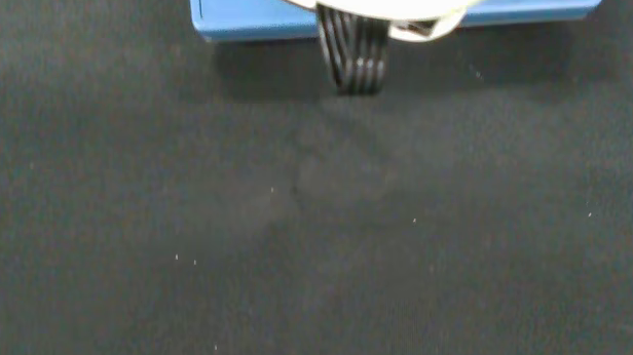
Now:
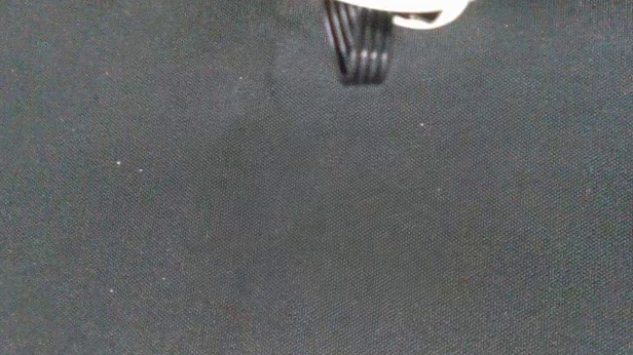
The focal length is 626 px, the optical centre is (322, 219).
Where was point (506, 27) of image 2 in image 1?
[465, 147]
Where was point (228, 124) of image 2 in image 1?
[260, 224]
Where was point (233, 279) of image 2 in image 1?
[269, 346]
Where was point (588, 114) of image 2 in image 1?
[532, 209]
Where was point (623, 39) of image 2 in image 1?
[551, 154]
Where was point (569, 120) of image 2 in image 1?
[519, 213]
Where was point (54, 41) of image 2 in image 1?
[119, 166]
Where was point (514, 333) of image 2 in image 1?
out of view
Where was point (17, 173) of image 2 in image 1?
[90, 269]
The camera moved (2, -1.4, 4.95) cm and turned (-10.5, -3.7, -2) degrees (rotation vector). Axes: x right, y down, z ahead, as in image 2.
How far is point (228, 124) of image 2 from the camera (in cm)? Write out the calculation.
Match in image 1: (260, 224)
Lens distortion: small
Corrected for the turn = (260, 224) rotated by (10.5, 3.7, 2) degrees = (302, 107)
Shift in x = 302 - 228 = 74 px
Pixels from centre = 302 - 322 = -20 px
Depth = (focal length * move right - pixels from centre * move ahead) / shift = (626 * 2 - (-20) * 4.95) / 74 = (1252 - (-99)) / 74 = 1351 / 74 = 18.3 cm
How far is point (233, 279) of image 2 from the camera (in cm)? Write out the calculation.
Match in image 1: (269, 346)
Lens distortion: small
Corrected for the turn = (269, 346) rotated by (10.5, 3.7, 2) degrees = (308, 228)
Shift in x = 308 - 233 = 75 px
Pixels from centre = 308 - 322 = -14 px
Depth = (focal length * move right - pixels from centre * move ahead) / shift = (626 * 2 - (-14) * 4.95) / 75 = (1252 - (-69.3)) / 75 = 1321.3 / 75 = 17.6 cm
